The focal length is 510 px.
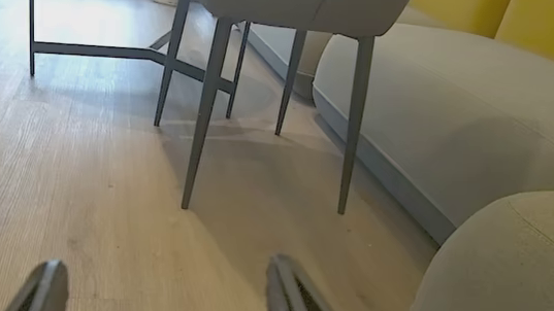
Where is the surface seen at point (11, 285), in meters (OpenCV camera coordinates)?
(-0.449, 0.219, 0.776)

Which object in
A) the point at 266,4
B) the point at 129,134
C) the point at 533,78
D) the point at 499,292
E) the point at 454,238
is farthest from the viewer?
the point at 129,134

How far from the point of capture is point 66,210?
3.312 feet

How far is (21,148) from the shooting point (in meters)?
1.213

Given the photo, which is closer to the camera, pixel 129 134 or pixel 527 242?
pixel 527 242

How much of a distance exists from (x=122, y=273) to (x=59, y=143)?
1.882 ft

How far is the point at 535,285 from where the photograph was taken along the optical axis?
0.571 m

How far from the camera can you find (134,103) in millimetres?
1658

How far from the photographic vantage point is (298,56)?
1.601 metres

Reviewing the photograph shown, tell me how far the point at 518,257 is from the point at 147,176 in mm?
850

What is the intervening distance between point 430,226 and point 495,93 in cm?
30.4

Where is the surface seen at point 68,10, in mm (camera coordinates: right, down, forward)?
(-1148, -811, 2704)

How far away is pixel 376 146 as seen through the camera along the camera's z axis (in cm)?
142.0

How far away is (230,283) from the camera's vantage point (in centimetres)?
91.7

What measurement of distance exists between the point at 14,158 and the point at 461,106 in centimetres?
103.3

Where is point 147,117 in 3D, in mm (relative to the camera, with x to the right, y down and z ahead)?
(-411, -123, 1562)

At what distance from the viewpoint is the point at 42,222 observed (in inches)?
37.65

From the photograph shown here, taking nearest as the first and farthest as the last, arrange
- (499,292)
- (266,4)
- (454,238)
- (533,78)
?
(499,292), (454,238), (266,4), (533,78)

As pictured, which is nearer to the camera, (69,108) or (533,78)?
(533,78)

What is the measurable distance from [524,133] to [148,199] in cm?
75.6

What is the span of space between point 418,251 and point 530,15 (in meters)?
1.141

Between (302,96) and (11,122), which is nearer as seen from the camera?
(11,122)

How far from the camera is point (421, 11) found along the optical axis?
2.328m
